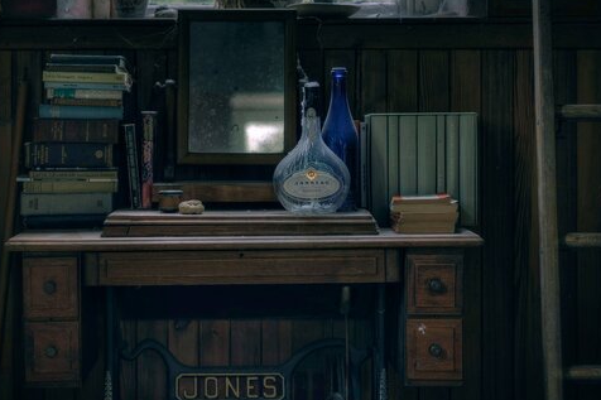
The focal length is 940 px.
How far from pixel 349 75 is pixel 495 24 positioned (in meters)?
0.46

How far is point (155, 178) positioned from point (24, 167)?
387 mm

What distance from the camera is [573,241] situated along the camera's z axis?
8.09 feet

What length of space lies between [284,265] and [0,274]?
910 millimetres

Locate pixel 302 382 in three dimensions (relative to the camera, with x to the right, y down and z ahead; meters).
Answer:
(0.01, 0.56, 2.91)

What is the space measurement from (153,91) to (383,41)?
0.70 m

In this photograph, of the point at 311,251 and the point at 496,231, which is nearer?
the point at 311,251

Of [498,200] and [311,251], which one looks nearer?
[311,251]

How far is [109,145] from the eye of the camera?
8.56ft

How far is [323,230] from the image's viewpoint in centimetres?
233

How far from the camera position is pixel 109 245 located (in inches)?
88.3

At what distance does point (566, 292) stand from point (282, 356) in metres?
0.89

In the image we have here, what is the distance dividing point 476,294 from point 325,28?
93 centimetres

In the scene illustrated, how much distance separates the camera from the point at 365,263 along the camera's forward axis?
230 centimetres

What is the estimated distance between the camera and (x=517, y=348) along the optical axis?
9.55ft

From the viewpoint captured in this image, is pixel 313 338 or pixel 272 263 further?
pixel 313 338

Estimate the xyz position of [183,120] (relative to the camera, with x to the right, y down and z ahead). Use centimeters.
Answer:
(-34, -23, 276)

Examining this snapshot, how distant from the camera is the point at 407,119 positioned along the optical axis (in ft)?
8.64

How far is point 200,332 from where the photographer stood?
114 inches

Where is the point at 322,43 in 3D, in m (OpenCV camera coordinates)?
(0.07, -0.47, 2.81)

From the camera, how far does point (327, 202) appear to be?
244cm
